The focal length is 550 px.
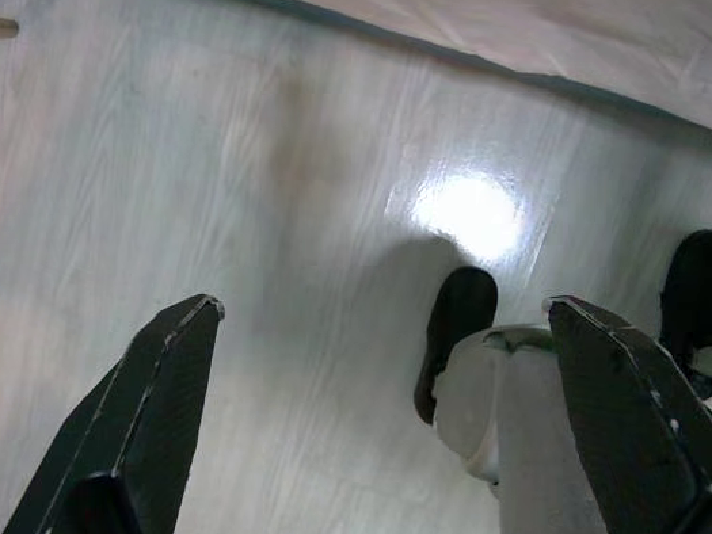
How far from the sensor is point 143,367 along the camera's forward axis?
0.082 m

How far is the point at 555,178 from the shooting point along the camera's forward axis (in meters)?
0.614

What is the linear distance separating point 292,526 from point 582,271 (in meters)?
0.479

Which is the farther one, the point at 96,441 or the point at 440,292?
the point at 440,292

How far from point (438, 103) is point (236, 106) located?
233 mm

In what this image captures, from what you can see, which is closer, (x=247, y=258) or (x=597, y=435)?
(x=597, y=435)

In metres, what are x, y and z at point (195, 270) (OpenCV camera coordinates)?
(-0.195, 0.004, 0.671)

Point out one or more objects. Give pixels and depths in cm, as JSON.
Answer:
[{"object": "floor", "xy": [182, 190], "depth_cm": 64.9}]

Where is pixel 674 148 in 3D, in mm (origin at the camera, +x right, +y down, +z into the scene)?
(347, -129, 597)

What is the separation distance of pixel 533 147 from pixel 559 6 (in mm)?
291

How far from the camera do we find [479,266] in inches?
25.17

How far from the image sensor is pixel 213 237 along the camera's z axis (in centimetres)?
66.2

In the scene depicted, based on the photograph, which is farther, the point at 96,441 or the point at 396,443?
the point at 396,443

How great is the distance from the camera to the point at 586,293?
630 mm

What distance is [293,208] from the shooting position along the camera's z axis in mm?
647

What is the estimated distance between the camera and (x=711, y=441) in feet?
0.240

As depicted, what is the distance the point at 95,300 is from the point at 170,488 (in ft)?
2.184

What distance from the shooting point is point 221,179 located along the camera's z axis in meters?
0.647
